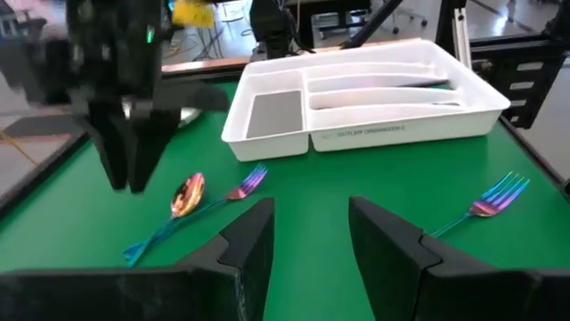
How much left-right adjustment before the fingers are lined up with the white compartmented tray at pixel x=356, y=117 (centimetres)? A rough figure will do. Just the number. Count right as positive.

9

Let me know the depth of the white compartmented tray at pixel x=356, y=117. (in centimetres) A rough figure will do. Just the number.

43

